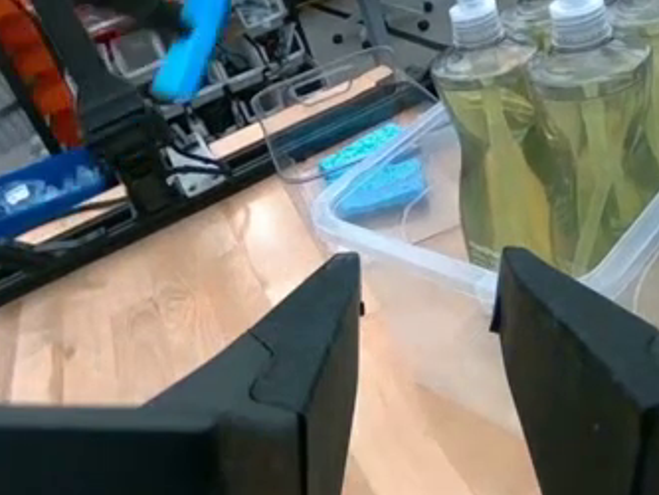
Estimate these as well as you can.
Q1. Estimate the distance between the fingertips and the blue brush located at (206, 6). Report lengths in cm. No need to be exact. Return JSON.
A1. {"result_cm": 43}

